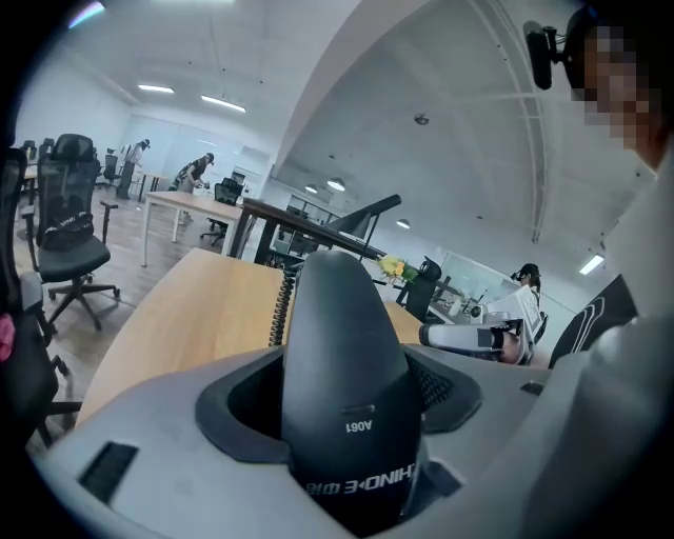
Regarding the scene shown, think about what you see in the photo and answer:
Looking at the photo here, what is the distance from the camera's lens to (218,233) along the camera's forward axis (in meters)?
2.588

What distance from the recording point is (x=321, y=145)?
11.940 feet

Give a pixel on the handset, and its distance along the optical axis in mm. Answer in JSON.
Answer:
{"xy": [342, 378], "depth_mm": 64}

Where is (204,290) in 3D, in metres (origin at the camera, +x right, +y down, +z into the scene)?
(-0.372, 0.060, 0.359)

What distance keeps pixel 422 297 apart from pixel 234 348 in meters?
1.375

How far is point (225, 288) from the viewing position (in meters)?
0.413

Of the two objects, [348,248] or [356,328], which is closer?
[356,328]

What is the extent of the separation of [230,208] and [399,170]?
3.806 metres

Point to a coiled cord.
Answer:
(279,306)

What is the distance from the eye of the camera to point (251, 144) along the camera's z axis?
3.425 metres

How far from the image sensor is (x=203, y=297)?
1.095 ft

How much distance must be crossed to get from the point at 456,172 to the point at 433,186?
87.4 centimetres

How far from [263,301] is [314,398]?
1.488ft

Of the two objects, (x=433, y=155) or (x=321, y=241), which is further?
(x=433, y=155)

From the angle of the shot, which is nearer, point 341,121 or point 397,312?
point 397,312

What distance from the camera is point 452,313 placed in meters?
1.516

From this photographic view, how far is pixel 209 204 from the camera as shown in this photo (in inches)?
56.37

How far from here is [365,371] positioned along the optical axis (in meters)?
0.067

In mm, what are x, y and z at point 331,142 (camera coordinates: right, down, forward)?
(-222, -3197, 3408)
